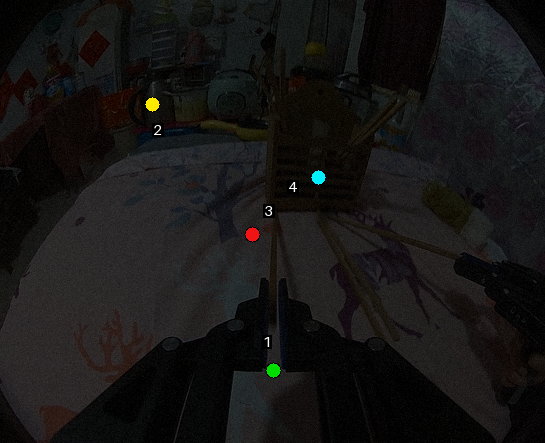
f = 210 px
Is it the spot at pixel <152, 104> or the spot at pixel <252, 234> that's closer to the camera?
spot at pixel <252, 234>
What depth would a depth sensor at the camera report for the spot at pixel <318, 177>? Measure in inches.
11.1
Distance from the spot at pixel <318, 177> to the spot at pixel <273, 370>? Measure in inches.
9.5
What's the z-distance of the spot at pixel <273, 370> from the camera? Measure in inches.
5.6
